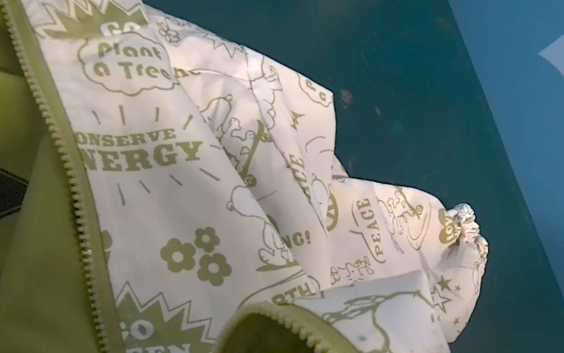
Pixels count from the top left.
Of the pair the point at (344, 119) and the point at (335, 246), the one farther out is the point at (344, 119).
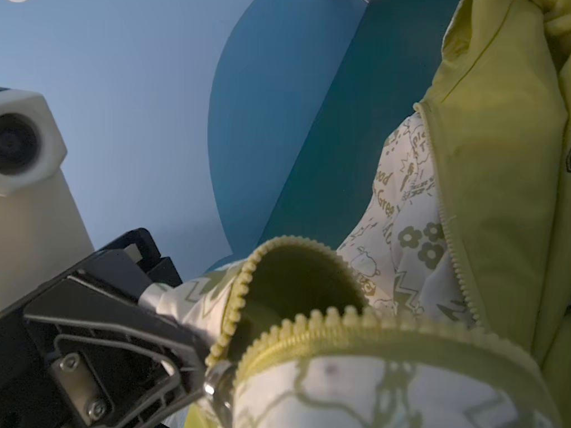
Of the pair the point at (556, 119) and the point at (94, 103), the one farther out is the point at (94, 103).
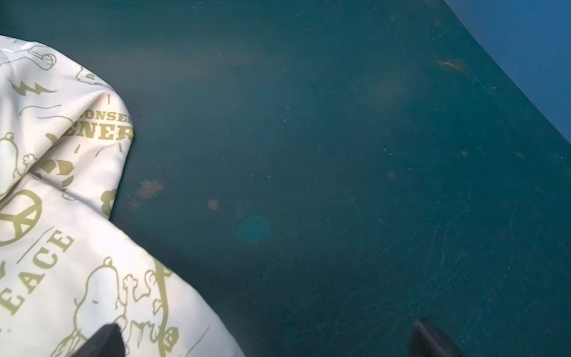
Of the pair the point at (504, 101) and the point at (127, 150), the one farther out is the point at (504, 101).
